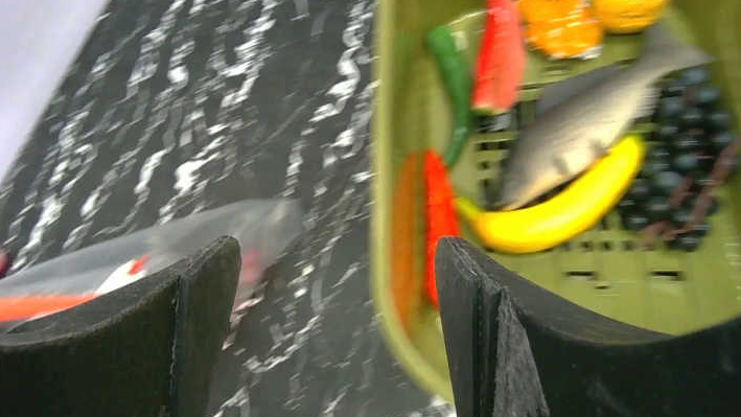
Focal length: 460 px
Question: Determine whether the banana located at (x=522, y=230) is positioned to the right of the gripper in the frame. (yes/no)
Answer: yes

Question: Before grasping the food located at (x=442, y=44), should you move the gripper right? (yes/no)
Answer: yes

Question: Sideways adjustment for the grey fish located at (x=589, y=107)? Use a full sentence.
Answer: The off-center distance of the grey fish located at (x=589, y=107) from the gripper centerline is 20.3 cm to the right.

